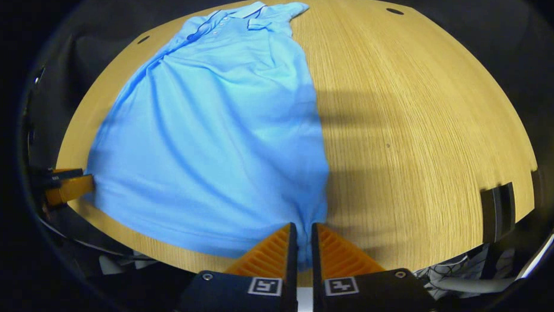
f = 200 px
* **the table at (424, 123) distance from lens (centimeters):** 16.5
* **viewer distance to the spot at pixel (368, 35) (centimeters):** 24.9
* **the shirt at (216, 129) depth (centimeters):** 18.9
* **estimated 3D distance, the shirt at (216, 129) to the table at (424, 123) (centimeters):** 22.9
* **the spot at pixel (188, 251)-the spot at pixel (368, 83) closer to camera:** spot at pixel (188, 251)
